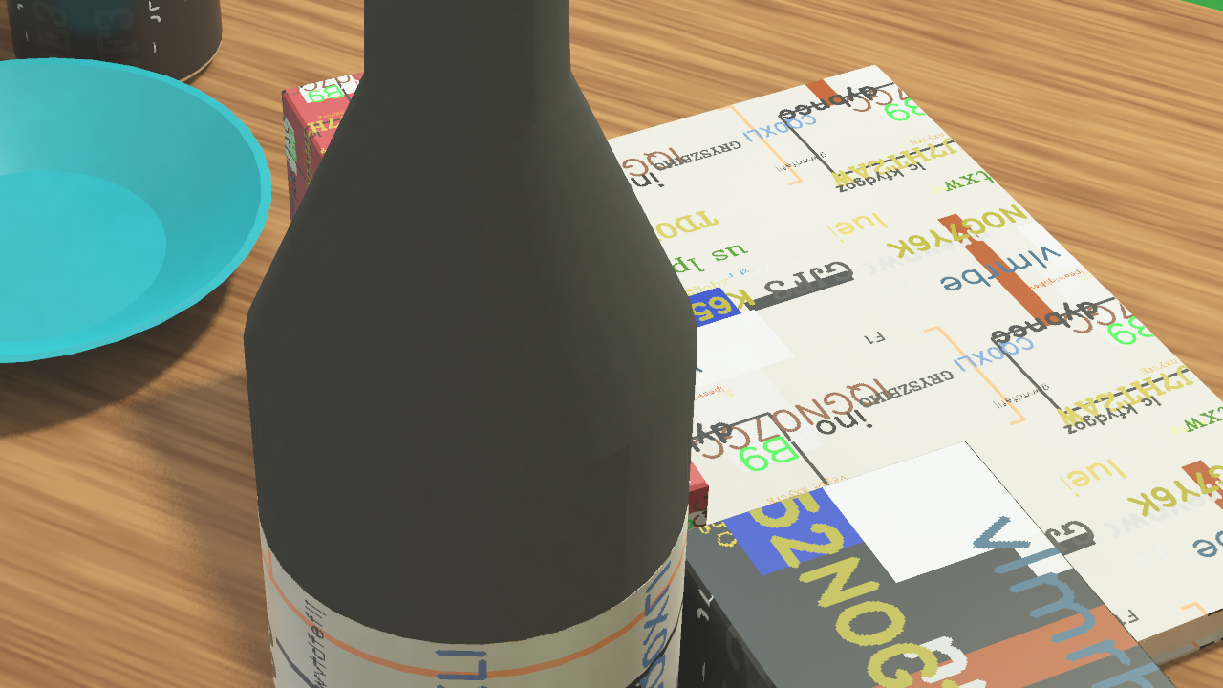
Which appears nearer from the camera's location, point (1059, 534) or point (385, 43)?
point (385, 43)

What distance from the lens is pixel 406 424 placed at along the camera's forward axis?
0.40 metres

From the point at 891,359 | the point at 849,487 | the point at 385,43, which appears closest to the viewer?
the point at 385,43

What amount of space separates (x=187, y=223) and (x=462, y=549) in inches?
13.85

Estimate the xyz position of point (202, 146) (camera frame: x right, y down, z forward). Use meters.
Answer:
(-0.121, -0.058, 0.751)

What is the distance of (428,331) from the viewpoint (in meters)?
0.39

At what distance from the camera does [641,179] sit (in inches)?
29.57

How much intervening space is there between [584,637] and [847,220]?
1.081 ft

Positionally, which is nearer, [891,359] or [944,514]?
[944,514]

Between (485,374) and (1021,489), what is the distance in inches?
11.44

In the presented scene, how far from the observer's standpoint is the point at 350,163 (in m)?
0.39

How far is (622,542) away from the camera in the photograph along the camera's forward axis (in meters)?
0.42

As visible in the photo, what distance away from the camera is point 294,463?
411 mm

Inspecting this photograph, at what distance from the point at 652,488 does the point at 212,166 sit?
0.36 metres

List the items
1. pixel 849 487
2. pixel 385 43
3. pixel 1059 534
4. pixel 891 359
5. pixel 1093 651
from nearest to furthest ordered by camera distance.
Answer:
pixel 385 43 < pixel 1093 651 < pixel 849 487 < pixel 1059 534 < pixel 891 359

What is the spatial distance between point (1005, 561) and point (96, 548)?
265 mm

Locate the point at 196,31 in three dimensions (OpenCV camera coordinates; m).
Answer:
(-0.129, -0.097, 0.794)

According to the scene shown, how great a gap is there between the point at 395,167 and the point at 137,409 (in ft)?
1.05

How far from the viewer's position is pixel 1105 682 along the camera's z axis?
457 mm

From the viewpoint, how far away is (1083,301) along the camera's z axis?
0.71 m

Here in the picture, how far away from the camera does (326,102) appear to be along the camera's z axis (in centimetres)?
64.4

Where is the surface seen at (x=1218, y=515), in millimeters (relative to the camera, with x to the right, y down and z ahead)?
(154, 44, 648)
